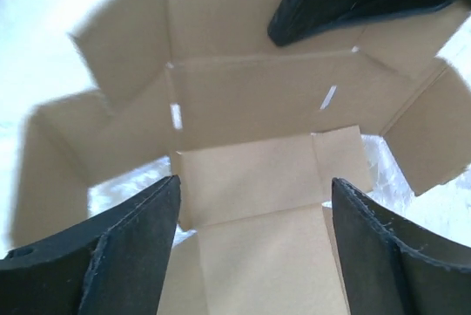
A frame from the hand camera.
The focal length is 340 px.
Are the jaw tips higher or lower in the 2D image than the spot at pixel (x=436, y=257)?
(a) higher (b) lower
a
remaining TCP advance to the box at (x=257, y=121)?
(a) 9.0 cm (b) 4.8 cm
a
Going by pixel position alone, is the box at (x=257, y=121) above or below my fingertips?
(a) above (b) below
a
